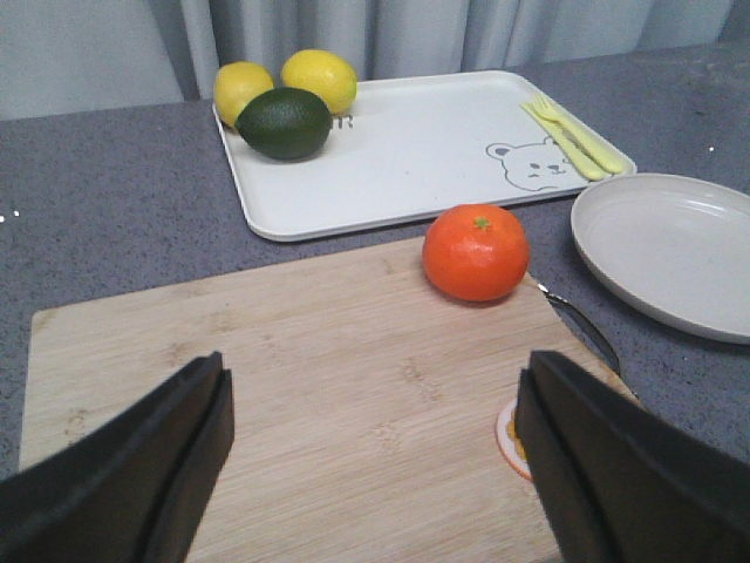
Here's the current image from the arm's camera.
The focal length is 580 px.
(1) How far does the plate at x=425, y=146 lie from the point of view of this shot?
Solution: 581 mm
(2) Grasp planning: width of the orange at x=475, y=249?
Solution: 70 mm
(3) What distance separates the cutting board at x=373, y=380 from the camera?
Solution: 340 mm
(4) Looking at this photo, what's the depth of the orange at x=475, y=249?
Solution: 367 mm
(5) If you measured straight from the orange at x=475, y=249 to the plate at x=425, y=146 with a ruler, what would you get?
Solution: 239 mm
